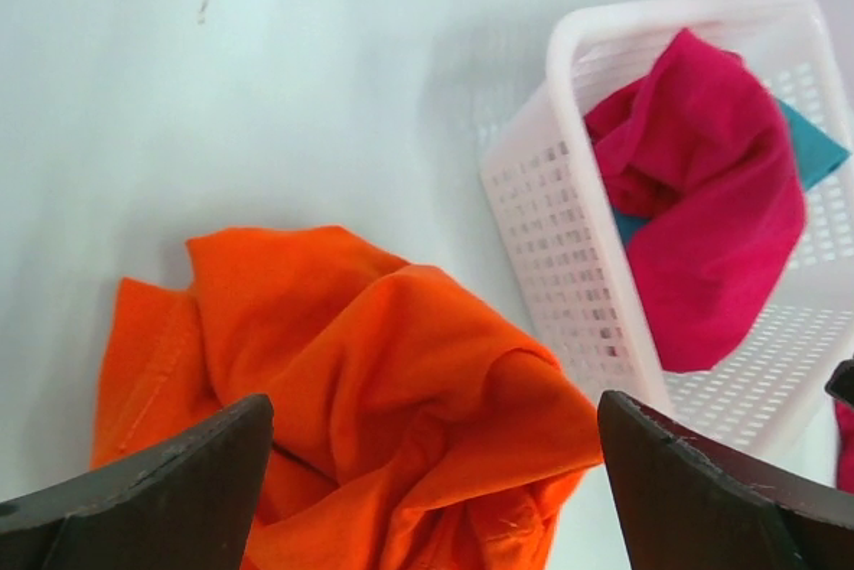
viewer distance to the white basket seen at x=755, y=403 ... 35.2 centimeters.
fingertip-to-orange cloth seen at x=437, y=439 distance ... 4.1 centimeters.
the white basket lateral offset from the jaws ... Right 20.0 centimeters.
